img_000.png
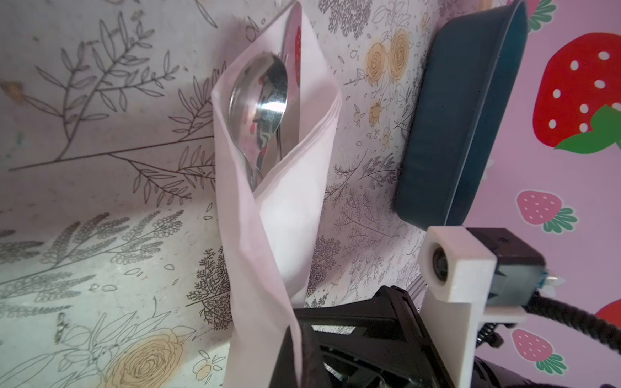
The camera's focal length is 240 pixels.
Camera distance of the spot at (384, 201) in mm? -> 300 millimetres.
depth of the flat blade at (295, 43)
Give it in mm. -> 138 millimetres.
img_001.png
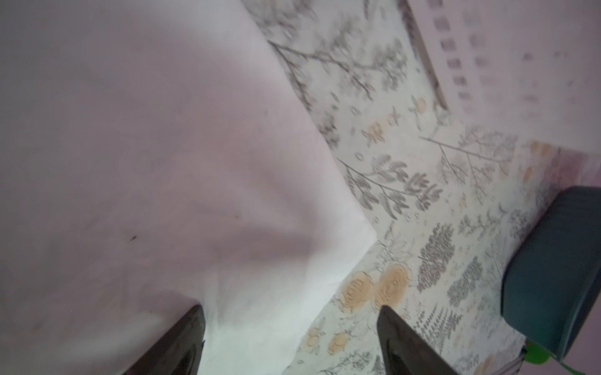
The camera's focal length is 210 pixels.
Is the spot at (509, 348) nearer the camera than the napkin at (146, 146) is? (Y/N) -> N.
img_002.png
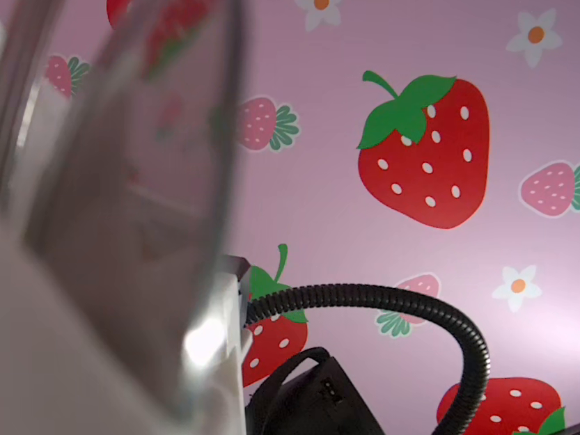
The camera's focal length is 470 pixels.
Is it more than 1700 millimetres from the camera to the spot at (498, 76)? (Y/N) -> N.
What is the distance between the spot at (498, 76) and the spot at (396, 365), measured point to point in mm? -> 377 millimetres.
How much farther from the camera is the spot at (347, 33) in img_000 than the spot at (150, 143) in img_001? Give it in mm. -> 96 millimetres.
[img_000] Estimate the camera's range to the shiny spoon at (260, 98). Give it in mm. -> 125 millimetres.
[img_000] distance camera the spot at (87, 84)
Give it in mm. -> 81 millimetres.
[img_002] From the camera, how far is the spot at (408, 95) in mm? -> 722 millimetres.
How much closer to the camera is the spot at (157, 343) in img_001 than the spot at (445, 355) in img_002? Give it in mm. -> 703 millimetres.
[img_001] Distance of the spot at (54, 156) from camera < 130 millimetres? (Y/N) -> Y.
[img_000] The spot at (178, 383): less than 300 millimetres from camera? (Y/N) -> Y.
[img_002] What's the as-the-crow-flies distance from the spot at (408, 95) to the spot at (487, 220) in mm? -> 194 millimetres.
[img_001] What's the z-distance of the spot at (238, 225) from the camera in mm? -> 95 millimetres.
